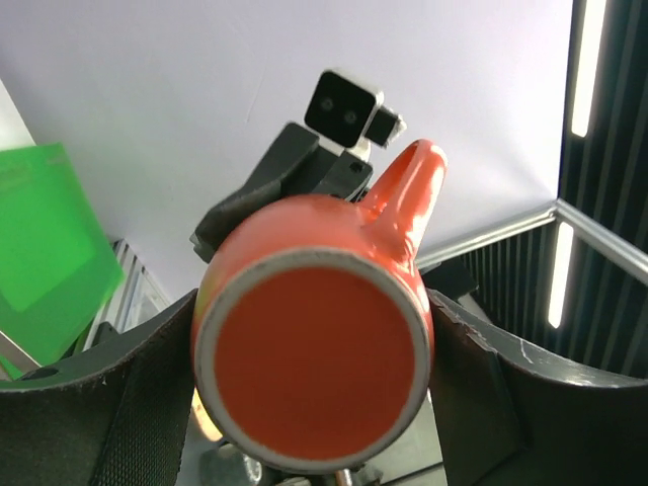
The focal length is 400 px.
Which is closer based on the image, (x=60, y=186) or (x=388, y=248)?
(x=388, y=248)

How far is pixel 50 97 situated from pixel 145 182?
0.183 metres

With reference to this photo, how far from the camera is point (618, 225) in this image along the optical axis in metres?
2.657

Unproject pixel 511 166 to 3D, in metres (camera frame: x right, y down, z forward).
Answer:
(0.413, -0.174, 0.873)

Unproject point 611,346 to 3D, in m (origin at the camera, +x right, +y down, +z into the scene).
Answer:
(2.356, 0.836, 3.236)

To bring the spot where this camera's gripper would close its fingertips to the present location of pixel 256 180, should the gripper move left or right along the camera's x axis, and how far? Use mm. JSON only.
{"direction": "left", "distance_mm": 29}

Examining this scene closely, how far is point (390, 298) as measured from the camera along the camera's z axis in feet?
0.331

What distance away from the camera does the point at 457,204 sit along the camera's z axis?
0.894 metres

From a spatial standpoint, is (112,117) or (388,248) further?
(112,117)

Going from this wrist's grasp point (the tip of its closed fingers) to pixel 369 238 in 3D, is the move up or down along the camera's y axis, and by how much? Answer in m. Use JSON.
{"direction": "up", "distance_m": 0.020}

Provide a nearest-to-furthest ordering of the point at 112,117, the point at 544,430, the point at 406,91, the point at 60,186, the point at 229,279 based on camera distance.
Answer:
the point at 544,430, the point at 229,279, the point at 60,186, the point at 112,117, the point at 406,91

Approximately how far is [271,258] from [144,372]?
3.8 centimetres

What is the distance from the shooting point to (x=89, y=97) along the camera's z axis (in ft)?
1.992

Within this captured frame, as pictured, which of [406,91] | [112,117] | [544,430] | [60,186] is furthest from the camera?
[406,91]

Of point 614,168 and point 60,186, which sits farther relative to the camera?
point 614,168

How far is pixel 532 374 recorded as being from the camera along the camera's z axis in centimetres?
6.7

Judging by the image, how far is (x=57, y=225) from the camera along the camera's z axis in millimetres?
554

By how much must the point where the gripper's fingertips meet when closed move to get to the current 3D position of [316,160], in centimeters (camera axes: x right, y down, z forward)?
(-0.2, -7.1, 9.8)

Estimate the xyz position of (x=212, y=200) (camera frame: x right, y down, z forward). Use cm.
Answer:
(-21.4, -8.4, 75.4)

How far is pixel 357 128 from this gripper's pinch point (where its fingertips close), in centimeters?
15.6

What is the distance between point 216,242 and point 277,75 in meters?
0.565

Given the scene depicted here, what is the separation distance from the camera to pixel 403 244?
0.111 meters

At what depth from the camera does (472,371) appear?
89mm

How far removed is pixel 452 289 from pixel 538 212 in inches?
11.01

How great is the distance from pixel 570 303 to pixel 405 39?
373.0 centimetres

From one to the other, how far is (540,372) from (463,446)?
3.8cm

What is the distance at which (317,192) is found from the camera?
21.3 cm
